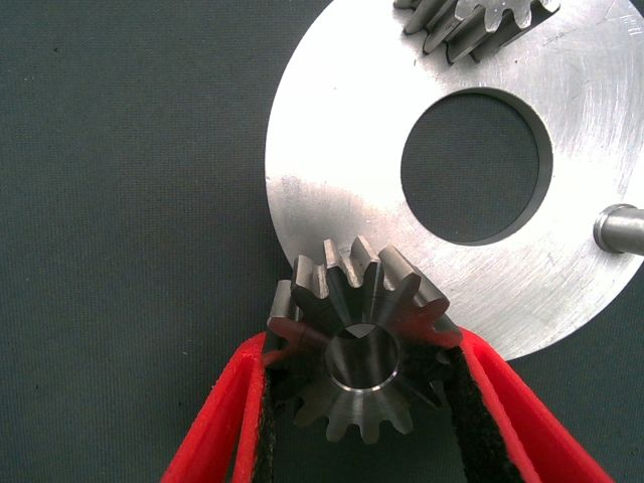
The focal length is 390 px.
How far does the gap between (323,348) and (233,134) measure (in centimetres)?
7.8

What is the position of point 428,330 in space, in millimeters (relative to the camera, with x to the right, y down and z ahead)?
(21, 17, 78)

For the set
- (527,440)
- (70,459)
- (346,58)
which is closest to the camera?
(527,440)

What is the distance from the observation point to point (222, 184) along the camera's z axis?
12.7 centimetres

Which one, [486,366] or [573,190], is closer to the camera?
[486,366]

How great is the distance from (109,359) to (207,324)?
0.123ft

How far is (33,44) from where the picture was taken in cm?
11.8

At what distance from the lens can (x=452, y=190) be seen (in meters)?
0.132

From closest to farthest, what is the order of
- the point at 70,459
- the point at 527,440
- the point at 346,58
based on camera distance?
1. the point at 527,440
2. the point at 346,58
3. the point at 70,459

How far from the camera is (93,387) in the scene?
0.137 m

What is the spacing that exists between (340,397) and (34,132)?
124mm

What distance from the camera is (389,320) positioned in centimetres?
7.8

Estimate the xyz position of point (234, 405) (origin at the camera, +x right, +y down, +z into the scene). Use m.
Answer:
(-0.018, 0.030, 0.075)

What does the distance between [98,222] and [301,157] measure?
2.78 inches

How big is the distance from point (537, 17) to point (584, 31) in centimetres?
3.9

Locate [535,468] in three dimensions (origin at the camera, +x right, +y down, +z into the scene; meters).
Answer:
(0.037, 0.039, 0.067)

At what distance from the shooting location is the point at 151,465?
143mm

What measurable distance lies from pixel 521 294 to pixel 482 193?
0.038 meters

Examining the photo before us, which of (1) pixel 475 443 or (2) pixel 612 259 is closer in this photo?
(1) pixel 475 443

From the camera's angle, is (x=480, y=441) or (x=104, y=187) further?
(x=104, y=187)

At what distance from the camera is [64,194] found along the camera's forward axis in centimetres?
12.5

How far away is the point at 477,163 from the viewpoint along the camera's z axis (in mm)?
131

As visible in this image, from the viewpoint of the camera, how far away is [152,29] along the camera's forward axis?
11.9 centimetres
